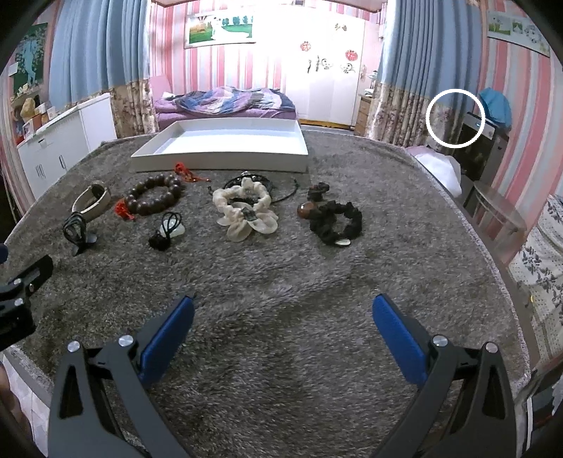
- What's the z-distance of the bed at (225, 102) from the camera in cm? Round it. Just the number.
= 206
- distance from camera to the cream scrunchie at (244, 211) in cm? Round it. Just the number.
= 25
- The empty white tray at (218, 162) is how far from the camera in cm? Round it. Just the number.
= 34
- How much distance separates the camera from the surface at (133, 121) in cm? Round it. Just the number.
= 125
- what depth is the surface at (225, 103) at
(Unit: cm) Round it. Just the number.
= 204
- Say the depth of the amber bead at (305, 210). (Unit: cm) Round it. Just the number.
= 27
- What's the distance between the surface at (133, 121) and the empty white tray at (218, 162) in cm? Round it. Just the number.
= 160
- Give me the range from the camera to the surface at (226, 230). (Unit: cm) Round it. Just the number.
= 25
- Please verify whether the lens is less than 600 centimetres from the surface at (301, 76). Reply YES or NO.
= YES
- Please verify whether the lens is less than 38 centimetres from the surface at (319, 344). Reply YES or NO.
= YES
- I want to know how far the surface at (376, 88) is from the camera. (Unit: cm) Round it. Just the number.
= 135
